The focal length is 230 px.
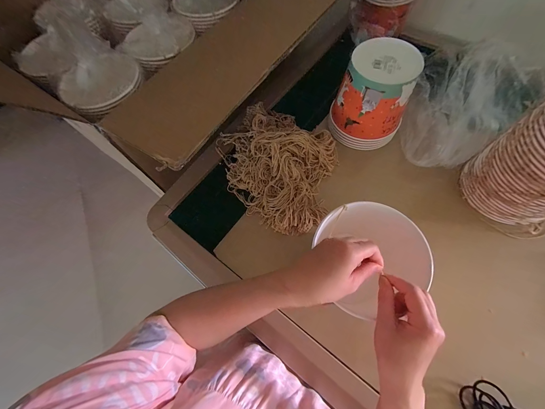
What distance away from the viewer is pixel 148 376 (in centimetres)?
22.4

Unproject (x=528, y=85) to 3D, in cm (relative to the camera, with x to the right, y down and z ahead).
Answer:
(55.2, -25.6, 49.9)

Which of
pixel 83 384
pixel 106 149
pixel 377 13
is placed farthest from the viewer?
pixel 106 149

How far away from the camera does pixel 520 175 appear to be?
1.241 feet

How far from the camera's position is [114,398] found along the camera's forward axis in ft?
0.647

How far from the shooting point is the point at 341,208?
35.0 cm

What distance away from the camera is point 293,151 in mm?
471

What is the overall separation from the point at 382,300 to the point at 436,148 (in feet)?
1.214

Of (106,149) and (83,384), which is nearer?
(83,384)

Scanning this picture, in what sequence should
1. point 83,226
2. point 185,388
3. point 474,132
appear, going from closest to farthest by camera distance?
point 185,388, point 474,132, point 83,226

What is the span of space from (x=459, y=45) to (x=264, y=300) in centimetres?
74.3

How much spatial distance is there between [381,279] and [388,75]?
0.363m

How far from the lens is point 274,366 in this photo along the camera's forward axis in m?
0.375

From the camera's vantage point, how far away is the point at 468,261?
46.3cm

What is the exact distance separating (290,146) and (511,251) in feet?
1.471

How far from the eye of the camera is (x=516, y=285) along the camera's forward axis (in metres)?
0.406

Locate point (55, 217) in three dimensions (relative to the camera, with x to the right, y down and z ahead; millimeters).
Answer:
(-813, 50, 871)

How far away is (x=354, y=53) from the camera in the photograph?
1.451ft

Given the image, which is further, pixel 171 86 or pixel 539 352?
pixel 171 86

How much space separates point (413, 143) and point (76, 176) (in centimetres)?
102.6

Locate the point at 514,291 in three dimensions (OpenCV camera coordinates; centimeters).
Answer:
(42.3, 15.1, 40.4)

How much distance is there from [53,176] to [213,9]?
0.682m

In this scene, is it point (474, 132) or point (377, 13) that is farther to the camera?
point (377, 13)
